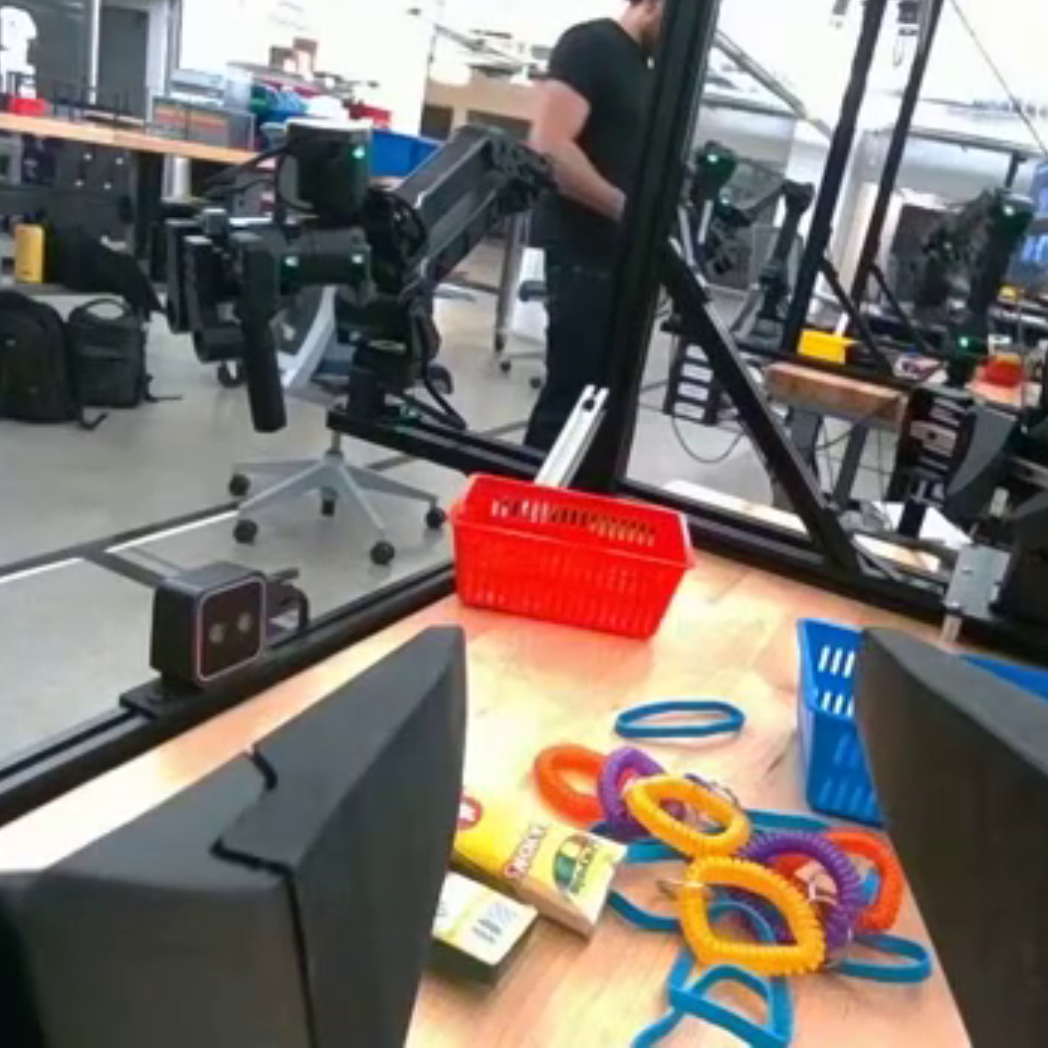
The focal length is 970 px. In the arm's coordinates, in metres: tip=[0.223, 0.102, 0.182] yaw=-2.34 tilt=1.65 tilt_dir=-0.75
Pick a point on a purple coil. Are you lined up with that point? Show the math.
Purple coil: at (771, 843)
Where the gripper would land if lowered straight down: below the picture
Error right in the picture ≈ 0.096 m
Error up in the picture ≈ 0.233 m
Picture right, in the arm's axes = (cos(yaw), sin(yaw)) = (cos(-2.34), sin(-2.34)) = (-0.696, -0.718)
Picture up, in the arm's axes = (-sin(yaw), cos(yaw)) = (0.718, -0.696)
Move = error right × picture right + error up × picture up = 0.096 × (-0.696, -0.718) + 0.233 × (0.718, -0.696) = (0.100, -0.231) m
New position = tip + move = (0.223, 0.102) + (0.100, -0.231) = (0.323, -0.129) m
Distance to move = √(0.100² + (-0.231)²) = 0.252 m
Lined up (within 0.02 m)? 0.252 ≥ 0.02, so no
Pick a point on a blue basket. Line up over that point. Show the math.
Blue basket: at (831, 774)
Where the gripper would land if lowered straight down: below the picture
Error right in the picture ≈ 0.138 m
Error up in the picture ≈ 0.300 m
Picture right, in the arm's axes = (cos(yaw), sin(yaw)) = (cos(-2.34), sin(-2.34)) = (-0.696, -0.718)
Picture up, in the arm's axes = (-sin(yaw), cos(yaw)) = (0.718, -0.696)
Move = error right × picture right + error up × picture up = 0.138 × (-0.696, -0.718) + 0.300 × (0.718, -0.696) = (0.119, -0.308) m
New position = tip + move = (0.223, 0.102) + (0.119, -0.308) = (0.342, -0.206) m
Distance to move = √(0.119² + (-0.308)²) = 0.330 m
Lined up before the move (within 0.02 m)? 0.330 ≥ 0.02, so no
